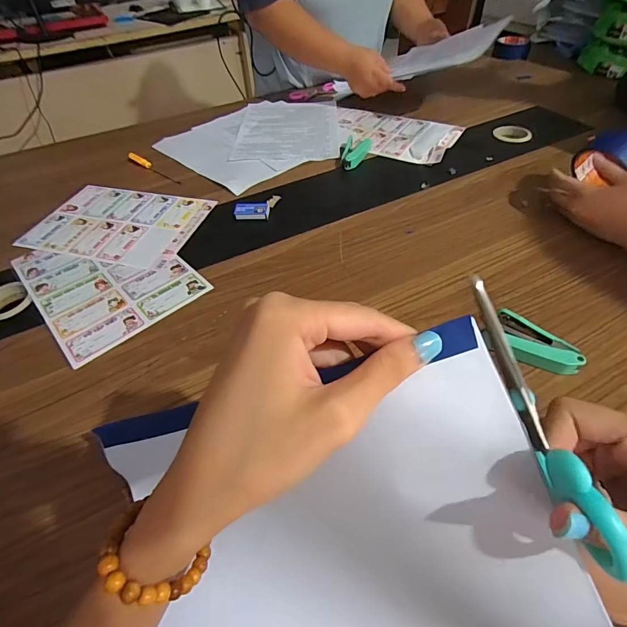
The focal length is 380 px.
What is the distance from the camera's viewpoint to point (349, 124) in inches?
31.79

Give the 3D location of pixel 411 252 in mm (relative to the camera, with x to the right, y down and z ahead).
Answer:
(135, -84, 521)

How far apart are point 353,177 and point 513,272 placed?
1.086ft

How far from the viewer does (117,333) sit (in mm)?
444

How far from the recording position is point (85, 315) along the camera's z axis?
0.47 metres

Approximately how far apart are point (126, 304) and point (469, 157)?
623 millimetres

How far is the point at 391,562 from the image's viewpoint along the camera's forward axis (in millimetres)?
215

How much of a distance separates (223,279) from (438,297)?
0.28 m

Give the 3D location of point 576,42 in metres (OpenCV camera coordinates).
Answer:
(0.714, -0.734, 1.026)

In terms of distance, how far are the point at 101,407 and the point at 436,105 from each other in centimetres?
86.2

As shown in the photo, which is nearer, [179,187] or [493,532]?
[493,532]

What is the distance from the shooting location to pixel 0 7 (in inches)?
52.23

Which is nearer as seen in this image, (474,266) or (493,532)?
(493,532)

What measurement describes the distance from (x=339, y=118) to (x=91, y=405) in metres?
0.74

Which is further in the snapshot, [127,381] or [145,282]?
[145,282]

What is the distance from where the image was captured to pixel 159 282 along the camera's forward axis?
1.653 ft

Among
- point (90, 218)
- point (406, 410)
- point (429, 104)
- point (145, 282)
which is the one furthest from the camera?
point (429, 104)

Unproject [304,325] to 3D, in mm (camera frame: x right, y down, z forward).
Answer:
(-3, 4, 135)

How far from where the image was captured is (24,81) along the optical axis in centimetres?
144.8

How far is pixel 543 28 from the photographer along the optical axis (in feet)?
3.66

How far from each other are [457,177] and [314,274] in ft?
1.12

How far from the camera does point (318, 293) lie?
466 millimetres

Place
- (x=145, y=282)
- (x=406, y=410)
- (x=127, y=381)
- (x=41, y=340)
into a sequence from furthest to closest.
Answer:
(x=145, y=282) > (x=41, y=340) > (x=127, y=381) > (x=406, y=410)
